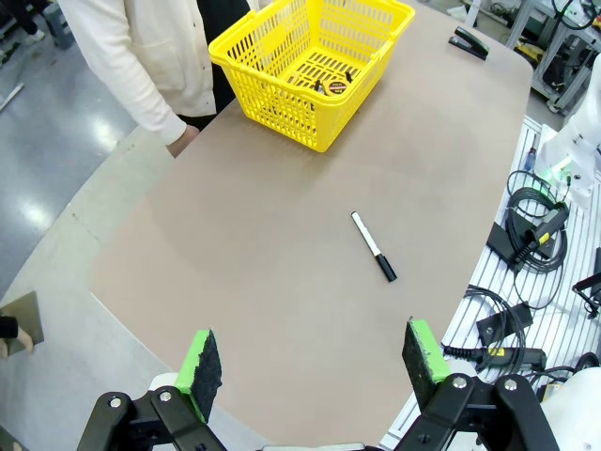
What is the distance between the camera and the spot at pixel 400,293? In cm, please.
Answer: 54
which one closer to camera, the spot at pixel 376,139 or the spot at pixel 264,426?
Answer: spot at pixel 264,426
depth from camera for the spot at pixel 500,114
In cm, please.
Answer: 70
